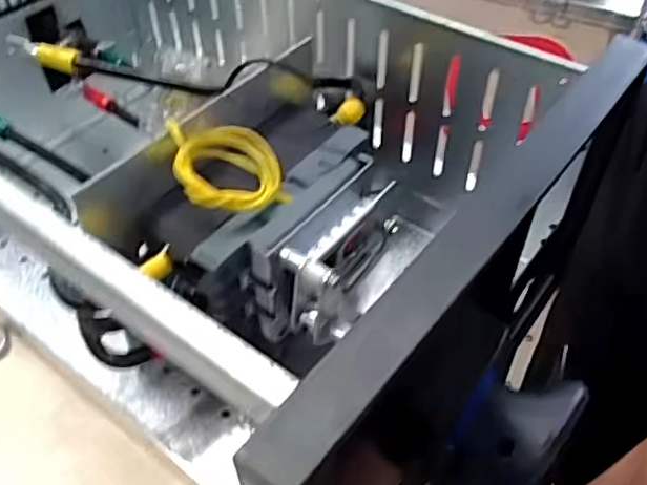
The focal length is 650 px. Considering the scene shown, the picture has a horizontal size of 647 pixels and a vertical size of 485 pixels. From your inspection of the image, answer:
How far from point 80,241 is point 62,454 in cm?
18.4

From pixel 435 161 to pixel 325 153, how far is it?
0.110 metres

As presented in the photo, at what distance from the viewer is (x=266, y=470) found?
0.181m

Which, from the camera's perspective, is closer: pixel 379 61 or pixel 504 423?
pixel 504 423

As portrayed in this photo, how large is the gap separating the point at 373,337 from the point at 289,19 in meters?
0.331

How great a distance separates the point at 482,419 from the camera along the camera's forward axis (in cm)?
28.2

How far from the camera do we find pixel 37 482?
14.43 inches

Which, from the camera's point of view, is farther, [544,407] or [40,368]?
[40,368]

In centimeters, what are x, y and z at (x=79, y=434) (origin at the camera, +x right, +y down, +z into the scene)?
(-14.4, 11.3, 38.2)

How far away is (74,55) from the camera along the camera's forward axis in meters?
0.440

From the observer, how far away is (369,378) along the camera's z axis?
0.657 feet

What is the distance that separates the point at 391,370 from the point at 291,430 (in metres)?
0.036

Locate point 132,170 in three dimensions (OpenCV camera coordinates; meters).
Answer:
(-0.098, -0.037, 0.334)

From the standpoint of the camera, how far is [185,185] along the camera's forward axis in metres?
0.317

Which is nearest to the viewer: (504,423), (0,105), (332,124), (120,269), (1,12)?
(120,269)

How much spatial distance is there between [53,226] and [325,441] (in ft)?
0.468

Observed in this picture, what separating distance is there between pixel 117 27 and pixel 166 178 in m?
0.322

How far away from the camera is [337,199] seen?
1.128 ft

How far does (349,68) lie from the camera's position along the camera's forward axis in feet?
1.457

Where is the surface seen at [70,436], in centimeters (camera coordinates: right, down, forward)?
(-14.9, 11.4, 38.2)

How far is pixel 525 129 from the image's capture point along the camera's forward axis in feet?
1.225

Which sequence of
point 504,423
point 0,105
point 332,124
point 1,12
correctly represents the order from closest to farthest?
point 504,423
point 332,124
point 1,12
point 0,105

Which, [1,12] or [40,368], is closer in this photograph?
[40,368]
